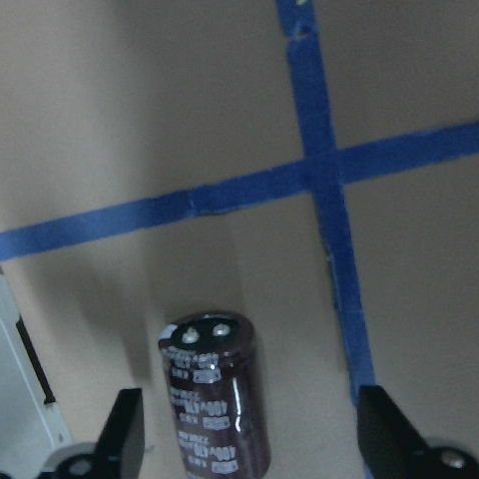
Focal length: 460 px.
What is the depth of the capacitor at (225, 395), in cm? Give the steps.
Physical size ≈ 2.9 cm
Opposite edges: (171, 402), (262, 391)
Size in the image = √((262 − 171)² + (402 − 391)²) = 92 px
Depth = focal length × physical size ÷ size in the image = 460 × 2.9 ÷ 92 = 14.5 cm
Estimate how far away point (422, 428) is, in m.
0.170
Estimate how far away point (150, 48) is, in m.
0.135
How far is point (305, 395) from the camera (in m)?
0.168
